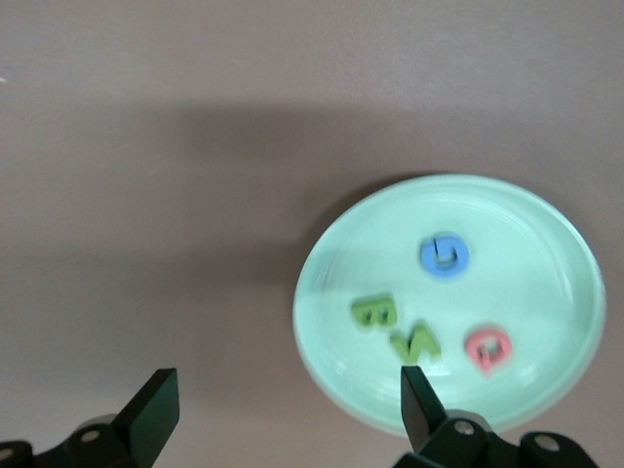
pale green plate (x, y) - (546,223)
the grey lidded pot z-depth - Can't see any grey lidded pot
